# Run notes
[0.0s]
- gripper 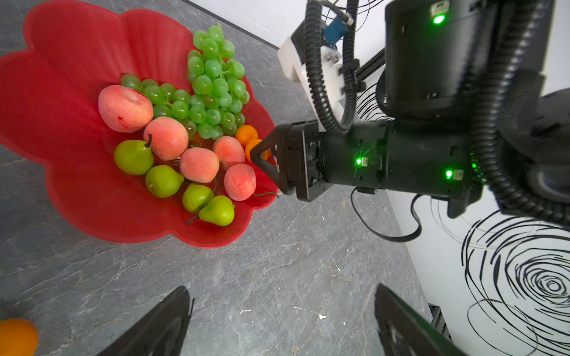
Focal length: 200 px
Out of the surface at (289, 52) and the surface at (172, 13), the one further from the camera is the surface at (172, 13).
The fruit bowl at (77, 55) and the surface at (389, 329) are 11.8 in apart.
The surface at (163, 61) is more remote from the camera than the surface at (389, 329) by 6.4 in.
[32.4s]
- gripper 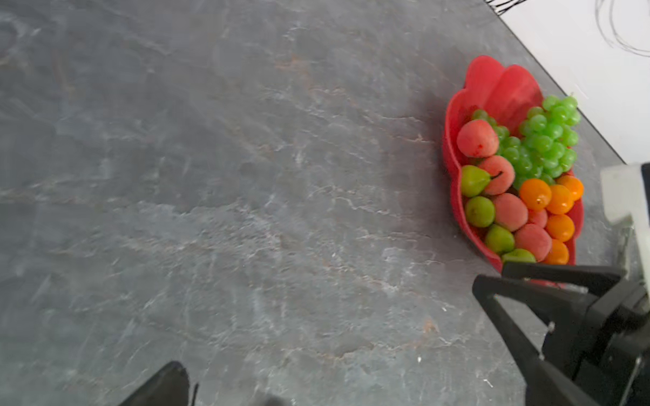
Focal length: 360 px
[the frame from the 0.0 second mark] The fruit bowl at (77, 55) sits 7.1 in from the camera.
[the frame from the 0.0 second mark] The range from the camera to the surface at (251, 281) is 10.0 in.
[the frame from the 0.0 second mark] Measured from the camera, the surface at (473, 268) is 20.6 in away.
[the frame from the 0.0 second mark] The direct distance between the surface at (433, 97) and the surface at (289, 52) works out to 5.0 in.
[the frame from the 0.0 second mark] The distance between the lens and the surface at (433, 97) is 4.6 in.
